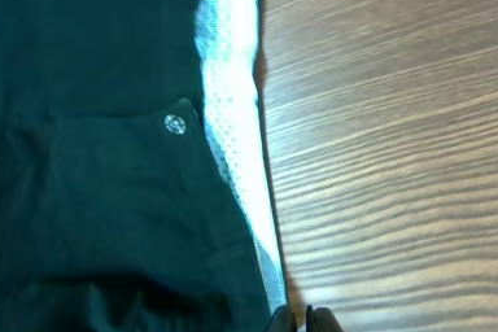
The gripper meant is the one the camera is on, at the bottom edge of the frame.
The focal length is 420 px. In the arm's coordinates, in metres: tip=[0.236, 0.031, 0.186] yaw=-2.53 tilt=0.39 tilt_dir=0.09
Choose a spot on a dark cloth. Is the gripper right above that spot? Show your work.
Dark cloth: at (78, 254)
Where the gripper would land: (414, 158)
Error right in the picture ≈ -0.272 m
Error up in the picture ≈ -0.097 m
Picture right, in the arm's axes = (cos(yaw), sin(yaw)) = (cos(-2.53), sin(-2.53)) = (-0.819, -0.574)
Picture up, in the arm's axes = (-sin(yaw), cos(yaw)) = (0.574, -0.819)
Move = error right * picture right + error up * picture up = -0.272 * (-0.819, -0.574) + (-0.097) * (0.574, -0.819) = (0.167, 0.236) m
Target = tip + move = (0.236, 0.031) + (0.167, 0.236) = (0.403, 0.267) m
Distance to move = sqrt(0.167^2 + 0.236^2) = 0.289 m
Lined up (within 0.02 m)? 0.289 >= 0.02, so no
